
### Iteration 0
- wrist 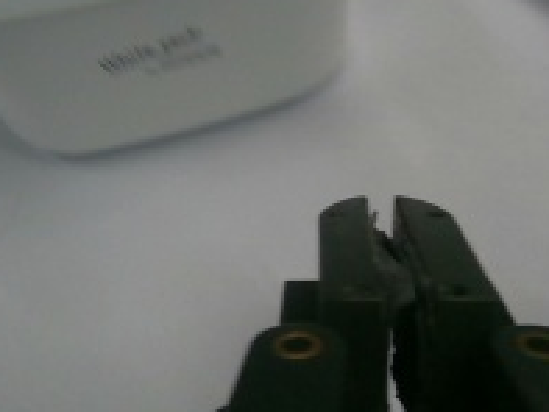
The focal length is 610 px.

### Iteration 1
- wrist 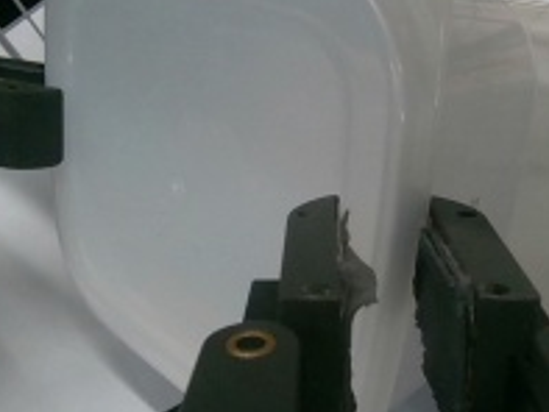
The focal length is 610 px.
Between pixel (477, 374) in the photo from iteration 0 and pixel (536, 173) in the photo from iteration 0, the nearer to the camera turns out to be pixel (477, 374) in the photo from iteration 0.
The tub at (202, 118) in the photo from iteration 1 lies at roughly 14.7 centimetres from the camera.
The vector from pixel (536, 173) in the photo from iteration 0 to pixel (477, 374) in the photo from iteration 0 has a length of 10.8 centimetres.
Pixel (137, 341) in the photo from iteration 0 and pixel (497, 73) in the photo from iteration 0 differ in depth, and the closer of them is pixel (137, 341) in the photo from iteration 0.
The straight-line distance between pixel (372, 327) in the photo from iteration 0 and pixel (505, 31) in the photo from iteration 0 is 15.4 centimetres.
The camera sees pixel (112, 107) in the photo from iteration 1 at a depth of 17.2 centimetres.
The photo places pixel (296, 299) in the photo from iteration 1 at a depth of 7.5 centimetres.
